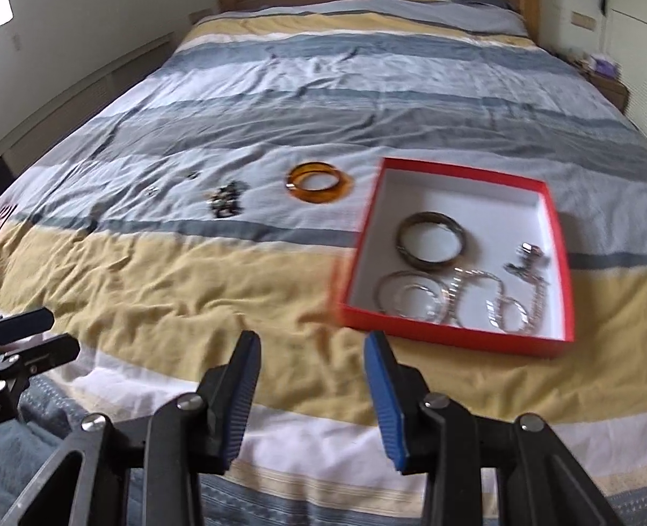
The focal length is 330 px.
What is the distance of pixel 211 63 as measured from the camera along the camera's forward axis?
1016 millimetres

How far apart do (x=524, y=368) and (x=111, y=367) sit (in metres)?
0.385

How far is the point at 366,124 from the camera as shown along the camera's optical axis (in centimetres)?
52.4

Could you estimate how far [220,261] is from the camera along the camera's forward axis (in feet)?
1.120

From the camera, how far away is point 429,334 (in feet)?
0.839

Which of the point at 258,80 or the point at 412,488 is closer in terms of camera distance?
the point at 412,488

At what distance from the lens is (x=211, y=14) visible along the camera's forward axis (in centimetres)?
159.2

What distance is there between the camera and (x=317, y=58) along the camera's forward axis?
2.834ft

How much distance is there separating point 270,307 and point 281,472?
150 mm

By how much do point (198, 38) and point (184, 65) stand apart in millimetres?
319

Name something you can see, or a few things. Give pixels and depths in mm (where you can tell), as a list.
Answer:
- amber bangle [318,181]
- dark bangle [430,240]
- tray [452,333]: 244 mm
- red box [478,222]: 345 mm
- bed [209,298]: 315 mm

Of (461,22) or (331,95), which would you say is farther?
(461,22)

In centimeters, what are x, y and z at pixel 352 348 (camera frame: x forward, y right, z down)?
(26.7, 2.4, 7.1)

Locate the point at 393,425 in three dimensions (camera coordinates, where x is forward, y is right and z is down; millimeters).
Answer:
(75, 18, 41)

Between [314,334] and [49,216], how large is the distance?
56.5cm

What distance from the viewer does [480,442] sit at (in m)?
0.068

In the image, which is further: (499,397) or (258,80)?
(258,80)

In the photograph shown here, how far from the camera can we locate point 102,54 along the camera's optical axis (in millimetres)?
1252
